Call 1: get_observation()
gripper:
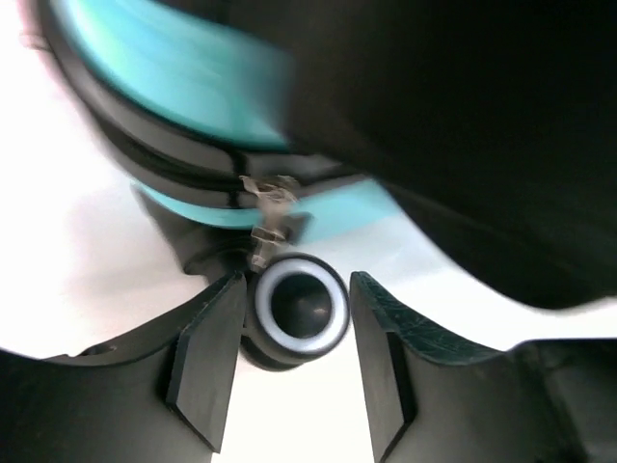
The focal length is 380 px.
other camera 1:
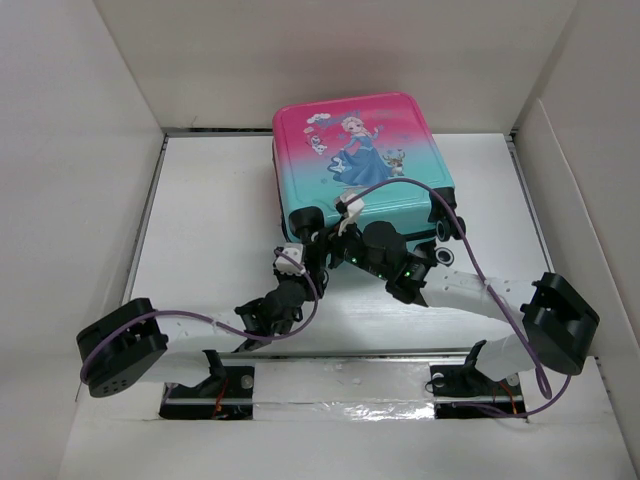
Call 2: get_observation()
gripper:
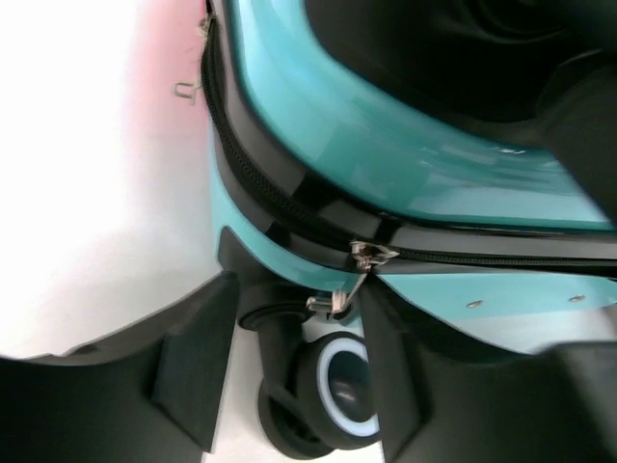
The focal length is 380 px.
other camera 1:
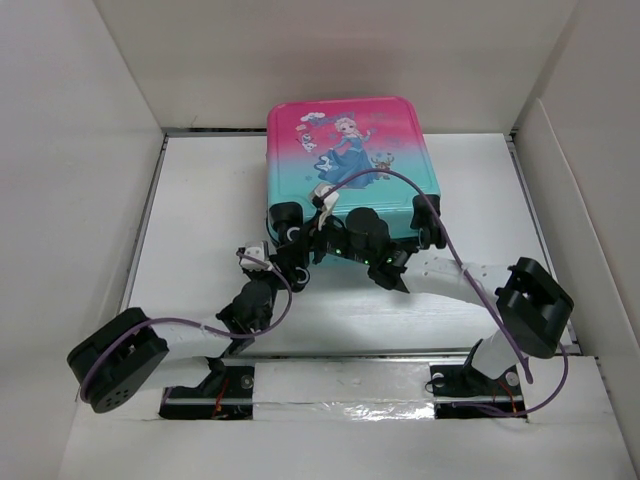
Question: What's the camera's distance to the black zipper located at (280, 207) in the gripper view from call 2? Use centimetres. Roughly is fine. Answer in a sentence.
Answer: The depth is 13cm.

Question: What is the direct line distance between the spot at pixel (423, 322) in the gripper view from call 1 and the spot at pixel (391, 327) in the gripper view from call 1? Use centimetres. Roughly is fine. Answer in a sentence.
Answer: It's about 1cm.

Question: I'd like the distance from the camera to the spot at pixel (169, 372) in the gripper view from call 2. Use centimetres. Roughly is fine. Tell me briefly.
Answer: 8cm, roughly.

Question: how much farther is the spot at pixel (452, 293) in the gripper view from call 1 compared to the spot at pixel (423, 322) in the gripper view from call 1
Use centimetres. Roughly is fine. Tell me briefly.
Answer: Something like 17cm.

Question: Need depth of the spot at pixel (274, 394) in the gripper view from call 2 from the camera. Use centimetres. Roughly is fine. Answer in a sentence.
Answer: Its depth is about 18cm.

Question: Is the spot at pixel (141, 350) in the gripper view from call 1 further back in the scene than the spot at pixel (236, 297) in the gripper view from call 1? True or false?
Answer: false

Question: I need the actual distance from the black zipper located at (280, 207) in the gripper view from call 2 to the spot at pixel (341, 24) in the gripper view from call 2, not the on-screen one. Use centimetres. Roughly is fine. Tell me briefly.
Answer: Around 6cm.

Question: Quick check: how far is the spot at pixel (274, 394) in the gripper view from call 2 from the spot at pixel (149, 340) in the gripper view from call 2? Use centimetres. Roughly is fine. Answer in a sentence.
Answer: That's roughly 12cm.

